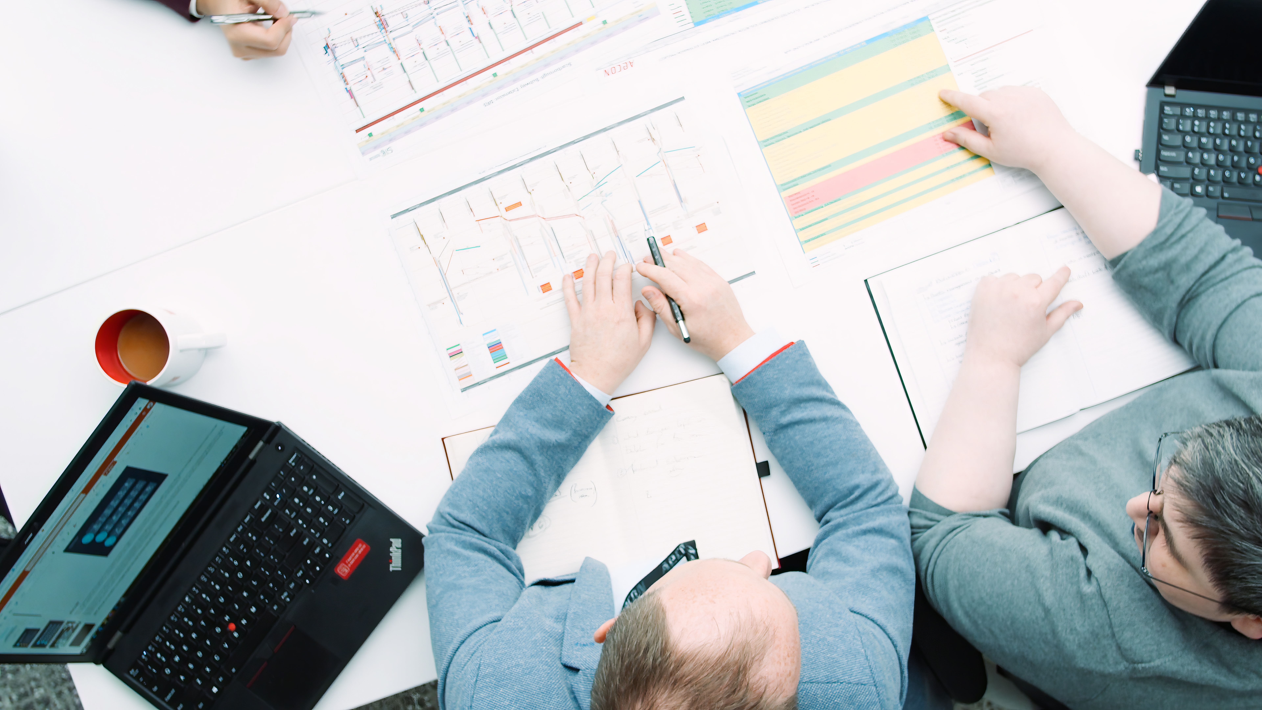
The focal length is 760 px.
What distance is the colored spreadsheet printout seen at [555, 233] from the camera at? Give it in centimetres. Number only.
84.6
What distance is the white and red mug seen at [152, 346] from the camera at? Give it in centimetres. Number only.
80.2
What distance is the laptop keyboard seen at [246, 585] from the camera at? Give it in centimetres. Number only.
78.8
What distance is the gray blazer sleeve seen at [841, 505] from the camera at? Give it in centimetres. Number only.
78.4
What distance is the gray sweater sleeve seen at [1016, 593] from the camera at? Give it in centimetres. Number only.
72.7
